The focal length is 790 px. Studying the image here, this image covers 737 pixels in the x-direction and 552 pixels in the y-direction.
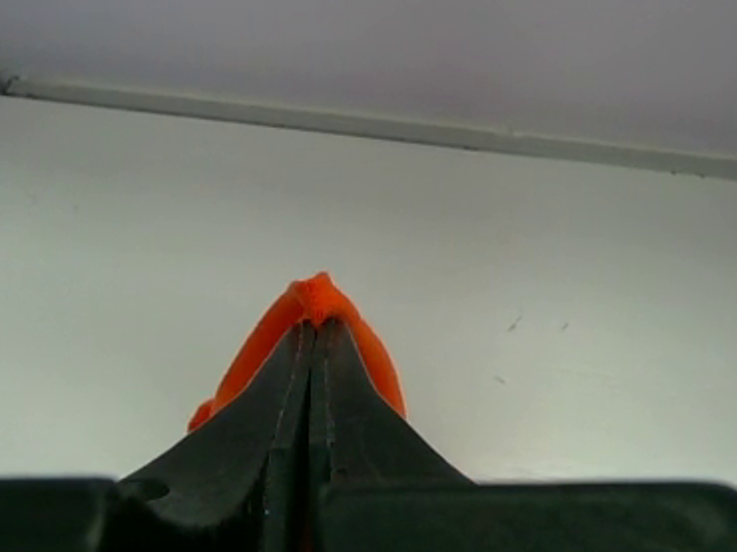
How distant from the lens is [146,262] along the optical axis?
2.549 ft

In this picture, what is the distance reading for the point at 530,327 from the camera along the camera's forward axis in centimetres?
70.3

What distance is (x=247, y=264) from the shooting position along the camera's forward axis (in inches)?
30.08

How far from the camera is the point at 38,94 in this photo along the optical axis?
93.3cm

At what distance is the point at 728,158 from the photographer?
0.788 m

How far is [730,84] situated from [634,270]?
19.0cm

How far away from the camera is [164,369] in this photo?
0.715m

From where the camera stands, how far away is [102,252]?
2.584ft

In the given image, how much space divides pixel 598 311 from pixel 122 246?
46.4cm

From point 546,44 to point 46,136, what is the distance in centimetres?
55.4

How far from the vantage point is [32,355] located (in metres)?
0.736

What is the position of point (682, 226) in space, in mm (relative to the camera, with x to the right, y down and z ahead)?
(292, -47, 740)

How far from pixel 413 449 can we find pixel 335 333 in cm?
5.1

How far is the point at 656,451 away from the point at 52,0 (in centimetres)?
73.5

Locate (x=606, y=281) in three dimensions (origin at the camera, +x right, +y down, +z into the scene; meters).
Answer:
(0.215, 0.005, 0.719)

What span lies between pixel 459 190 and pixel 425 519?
0.762 m

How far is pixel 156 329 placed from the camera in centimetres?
73.7

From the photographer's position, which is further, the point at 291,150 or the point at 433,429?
the point at 291,150

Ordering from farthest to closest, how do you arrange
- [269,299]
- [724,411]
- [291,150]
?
[291,150], [269,299], [724,411]

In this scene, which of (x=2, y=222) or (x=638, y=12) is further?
(x=2, y=222)

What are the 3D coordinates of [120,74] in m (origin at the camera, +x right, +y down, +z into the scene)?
(-0.289, -0.234, 0.898)

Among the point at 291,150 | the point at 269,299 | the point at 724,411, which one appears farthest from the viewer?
the point at 291,150

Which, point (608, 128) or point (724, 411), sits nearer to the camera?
point (724, 411)
